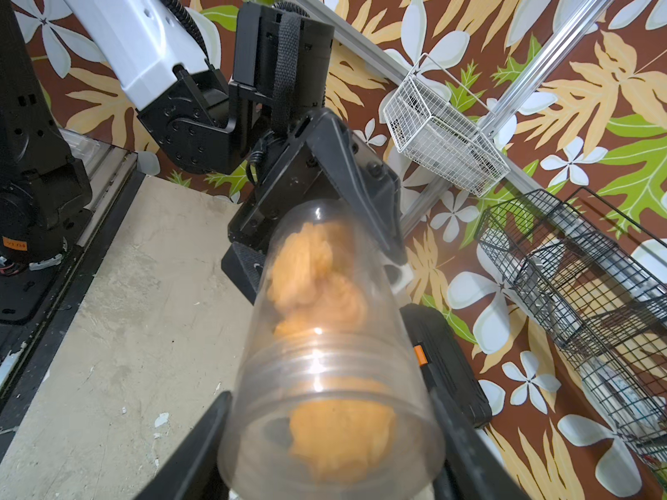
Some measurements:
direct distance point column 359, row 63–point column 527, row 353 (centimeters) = 63.0
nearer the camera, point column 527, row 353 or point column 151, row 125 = point column 151, row 125
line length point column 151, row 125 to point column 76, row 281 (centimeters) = 30.2
